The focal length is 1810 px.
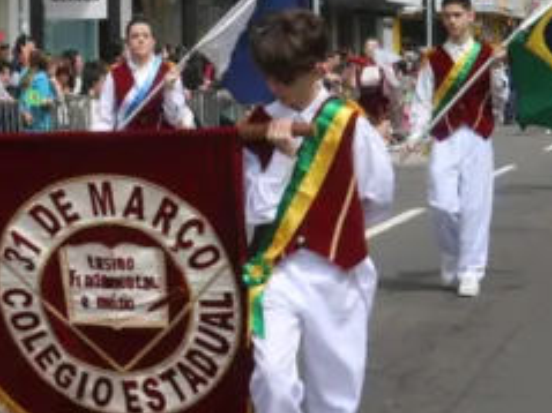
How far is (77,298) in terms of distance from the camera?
20.1 ft

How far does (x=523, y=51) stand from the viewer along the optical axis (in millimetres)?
10311

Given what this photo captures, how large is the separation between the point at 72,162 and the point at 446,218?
21.2 feet

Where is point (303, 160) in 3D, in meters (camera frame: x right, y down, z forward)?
(0.09, -0.15, 5.91)

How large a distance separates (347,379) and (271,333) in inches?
12.9

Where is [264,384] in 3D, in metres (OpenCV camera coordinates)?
(-0.04, 0.58, 5.86)

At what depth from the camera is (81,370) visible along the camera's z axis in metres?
6.20

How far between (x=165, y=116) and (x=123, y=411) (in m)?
5.82

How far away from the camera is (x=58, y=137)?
605 cm

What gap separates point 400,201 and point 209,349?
531 inches

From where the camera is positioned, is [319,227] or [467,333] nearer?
[319,227]

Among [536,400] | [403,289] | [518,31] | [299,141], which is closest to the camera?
[299,141]

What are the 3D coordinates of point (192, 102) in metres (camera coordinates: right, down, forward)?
(-1.07, -1.34, 23.20)

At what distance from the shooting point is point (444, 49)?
11797mm

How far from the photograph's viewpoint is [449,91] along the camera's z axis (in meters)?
11.7

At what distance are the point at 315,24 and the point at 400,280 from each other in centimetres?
709

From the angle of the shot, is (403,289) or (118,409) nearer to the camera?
(118,409)

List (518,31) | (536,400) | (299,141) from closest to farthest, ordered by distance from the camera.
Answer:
(299,141)
(536,400)
(518,31)

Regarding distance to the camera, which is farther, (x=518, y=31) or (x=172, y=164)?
(x=518, y=31)

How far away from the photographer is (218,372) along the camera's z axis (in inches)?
239

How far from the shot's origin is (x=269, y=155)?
19.7ft

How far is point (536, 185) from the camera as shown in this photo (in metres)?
21.7

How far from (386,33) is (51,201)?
199 ft
